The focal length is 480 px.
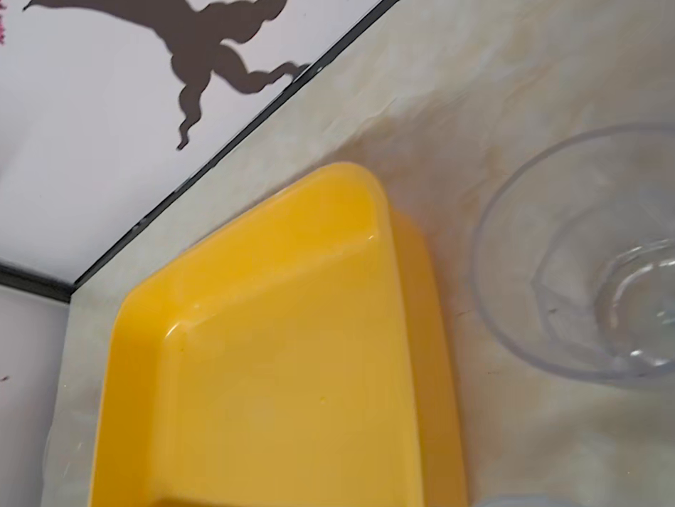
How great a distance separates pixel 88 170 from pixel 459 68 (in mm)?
486

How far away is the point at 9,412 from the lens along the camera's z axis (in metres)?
0.709

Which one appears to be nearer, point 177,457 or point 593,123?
point 593,123

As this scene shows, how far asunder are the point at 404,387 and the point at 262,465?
185mm

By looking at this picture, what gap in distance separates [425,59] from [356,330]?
19.5 centimetres

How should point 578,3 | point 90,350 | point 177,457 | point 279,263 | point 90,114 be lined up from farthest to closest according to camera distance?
point 90,350 > point 90,114 > point 177,457 > point 279,263 > point 578,3

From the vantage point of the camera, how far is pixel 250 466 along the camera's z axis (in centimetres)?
38.1

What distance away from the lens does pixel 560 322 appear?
280mm

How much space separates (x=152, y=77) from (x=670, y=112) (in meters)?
0.441

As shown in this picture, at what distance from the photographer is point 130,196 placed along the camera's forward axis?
66.8cm

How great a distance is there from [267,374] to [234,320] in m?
0.072

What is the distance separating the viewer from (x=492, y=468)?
27.8cm

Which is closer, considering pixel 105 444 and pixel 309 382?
pixel 309 382

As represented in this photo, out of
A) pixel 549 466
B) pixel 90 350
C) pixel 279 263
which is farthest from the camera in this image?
pixel 90 350

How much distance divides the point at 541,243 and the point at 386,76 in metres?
0.186

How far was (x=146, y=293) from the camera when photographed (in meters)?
0.463

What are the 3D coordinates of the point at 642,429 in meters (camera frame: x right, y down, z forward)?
(0.122, 0.071, 0.250)

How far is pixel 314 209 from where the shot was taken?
1.151ft

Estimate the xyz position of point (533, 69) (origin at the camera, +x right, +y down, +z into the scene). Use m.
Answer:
(0.108, -0.101, 0.335)

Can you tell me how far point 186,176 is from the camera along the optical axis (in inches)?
25.63

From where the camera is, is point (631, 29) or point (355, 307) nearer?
point (631, 29)

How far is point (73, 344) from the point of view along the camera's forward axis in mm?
733

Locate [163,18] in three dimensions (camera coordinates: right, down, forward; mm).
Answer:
(-176, -225, 464)
